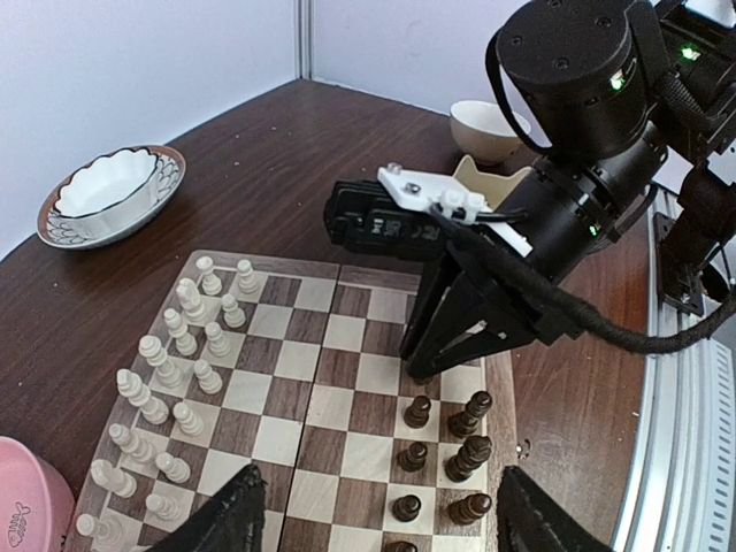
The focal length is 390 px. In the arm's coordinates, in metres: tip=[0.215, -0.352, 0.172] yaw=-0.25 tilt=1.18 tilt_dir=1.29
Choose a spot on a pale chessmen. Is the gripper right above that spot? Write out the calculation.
Pale chessmen: at (211, 282)
Where the gripper would land: (367, 540)
Offset right in the image: about -0.133 m
Offset up in the image: about 0.180 m
Image right, in the arm's axes = (cos(yaw), sin(yaw)) = (cos(-0.25), sin(-0.25)) = (0.969, -0.247)
Image up, in the arm's axes = (-sin(yaw), cos(yaw)) = (0.247, 0.969)
Move = offset right * image right + offset up * image up = -0.133 * (0.969, -0.247) + 0.180 * (0.247, 0.969) = (-0.084, 0.207) m
Target = tip + move = (0.215, -0.352) + (-0.084, 0.207) = (0.131, -0.145) m
Length of the move = sqrt((-0.084)^2 + 0.207^2) = 0.223 m
Lined up (within 0.02 m)? 0.223 >= 0.02, so no
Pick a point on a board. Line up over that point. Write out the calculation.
Board: at (313, 399)
Where the gripper would land: (367, 540)
Offset right in the image: about -0.038 m
Offset up in the image: about 0.091 m
Image right, in the arm's axes = (cos(yaw), sin(yaw)) = (cos(-0.25), sin(-0.25)) = (0.969, -0.247)
Image up, in the arm's axes = (-sin(yaw), cos(yaw)) = (0.247, 0.969)
Move = offset right * image right + offset up * image up = -0.038 * (0.969, -0.247) + 0.091 * (0.247, 0.969) = (-0.014, 0.098) m
Target = tip + move = (0.215, -0.352) + (-0.014, 0.098) = (0.201, -0.254) m
Length of the move = sqrt((-0.014)^2 + 0.098^2) = 0.099 m
Lined up before the move (within 0.02 m)? 0.099 >= 0.02, so no
